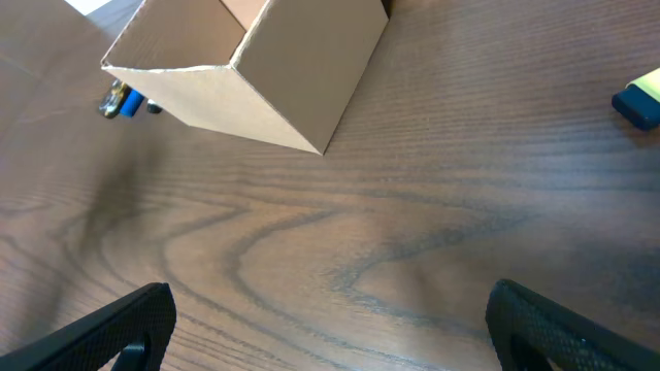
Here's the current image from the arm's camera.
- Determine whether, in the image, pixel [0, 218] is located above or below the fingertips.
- Above.
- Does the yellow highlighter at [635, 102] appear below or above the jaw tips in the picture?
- Above.
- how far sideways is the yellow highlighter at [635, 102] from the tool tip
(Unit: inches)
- Right: 5.7 in.
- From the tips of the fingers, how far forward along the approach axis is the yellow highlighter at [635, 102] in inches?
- 3.4 in.
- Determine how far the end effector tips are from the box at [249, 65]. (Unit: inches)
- 5.6 in.
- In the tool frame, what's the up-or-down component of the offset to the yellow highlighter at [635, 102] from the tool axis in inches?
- Up: 1.6 in.
